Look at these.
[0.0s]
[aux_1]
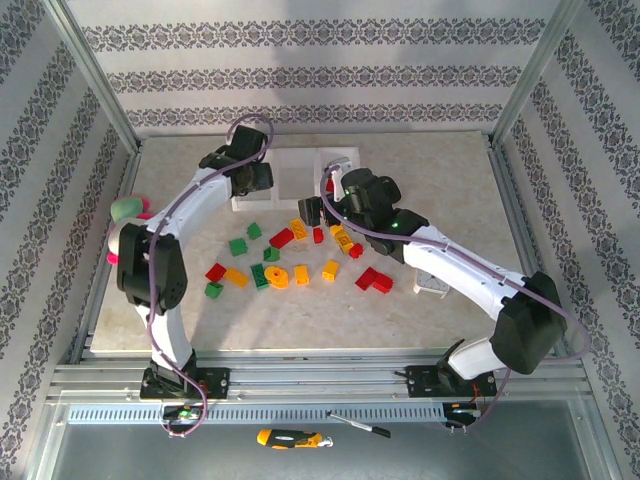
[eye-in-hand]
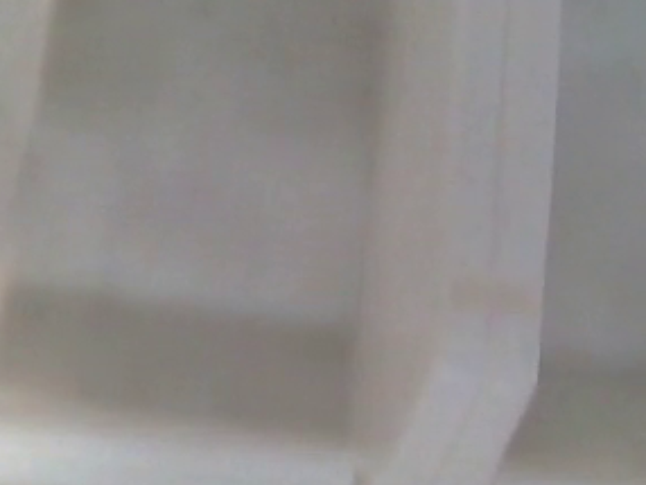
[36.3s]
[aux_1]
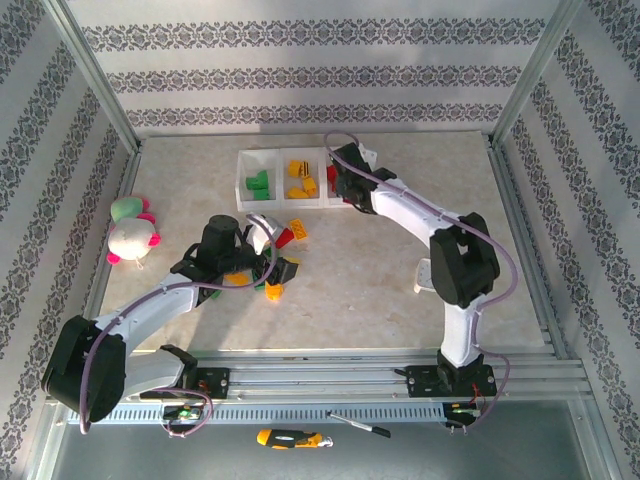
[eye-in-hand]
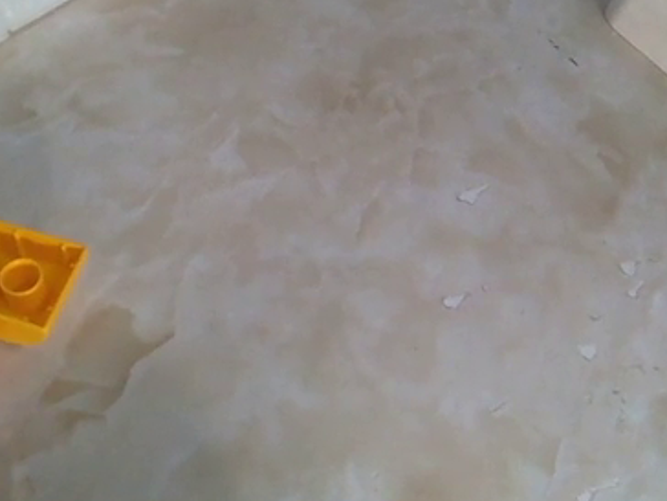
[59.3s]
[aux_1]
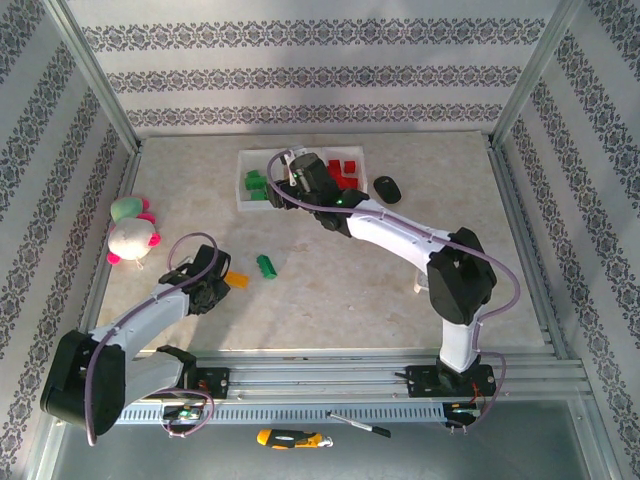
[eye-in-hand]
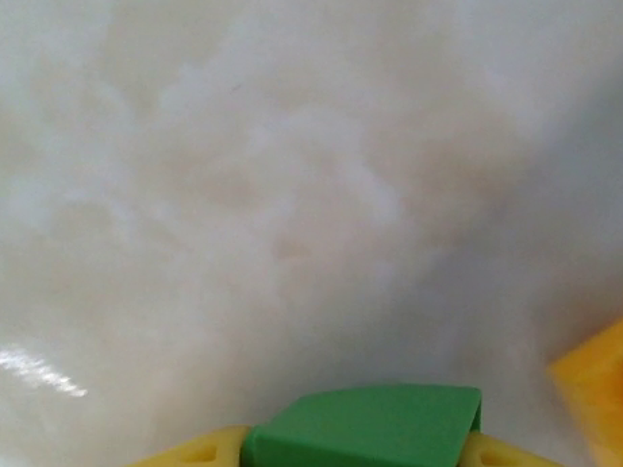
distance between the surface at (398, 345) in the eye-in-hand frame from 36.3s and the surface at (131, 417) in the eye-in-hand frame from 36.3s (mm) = 95
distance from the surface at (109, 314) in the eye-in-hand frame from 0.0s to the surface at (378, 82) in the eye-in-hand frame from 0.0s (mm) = 103
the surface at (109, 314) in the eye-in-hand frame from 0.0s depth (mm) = 241
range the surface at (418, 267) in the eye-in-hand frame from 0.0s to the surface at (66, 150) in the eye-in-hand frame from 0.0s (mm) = 106
